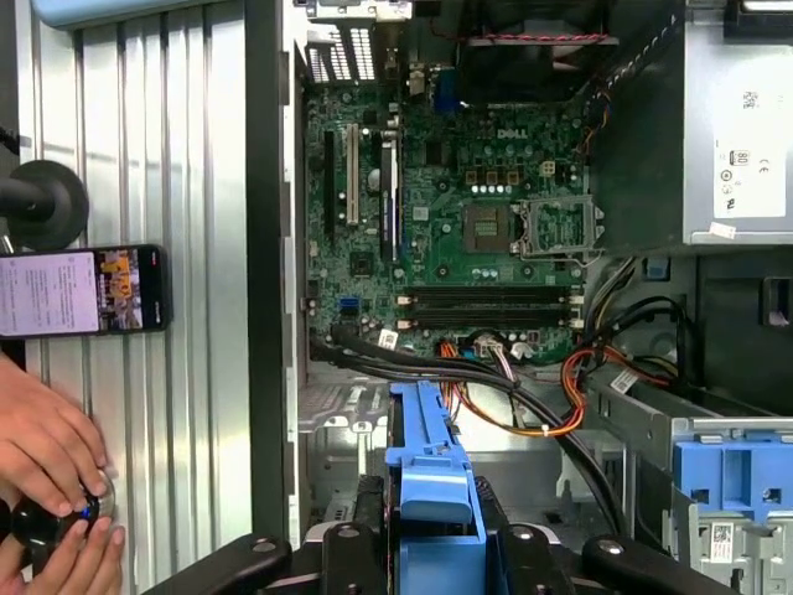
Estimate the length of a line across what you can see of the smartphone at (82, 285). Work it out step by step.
True span ≈ 7.7 cm
Endpoints: (80, 250), (85, 334)
Span in pixels = √((85 − 80)² + (334 − 250)²) = 84 px
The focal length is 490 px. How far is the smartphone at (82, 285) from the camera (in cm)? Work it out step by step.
Distance from the camera = focal length × true span / span in pixels = 490 × 7.7 / 84 = 44.9 cm
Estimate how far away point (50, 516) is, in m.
0.412
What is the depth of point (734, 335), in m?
0.390
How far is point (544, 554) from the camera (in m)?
0.102
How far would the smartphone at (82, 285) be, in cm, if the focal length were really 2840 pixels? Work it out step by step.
Distance from the camera = focal length × true span / span in pixels = 2840 × 7.7 / 84 = 260.3 cm
